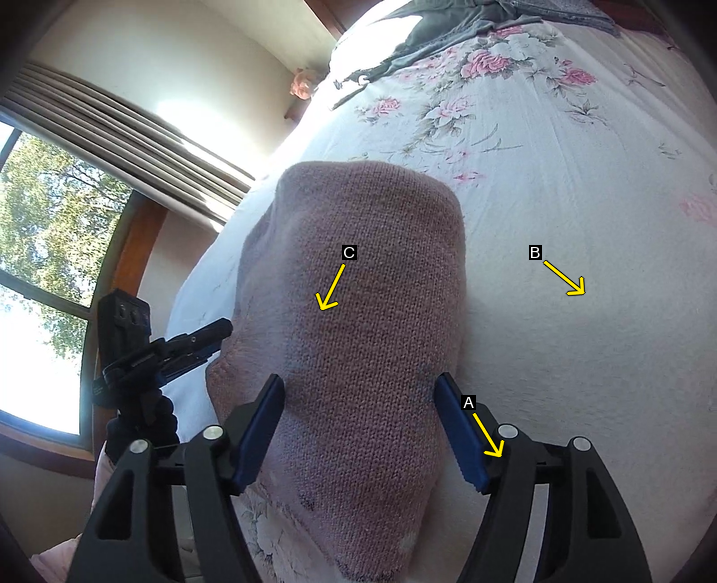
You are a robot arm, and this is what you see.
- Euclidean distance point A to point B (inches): 6
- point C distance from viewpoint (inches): 5
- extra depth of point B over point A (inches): 3
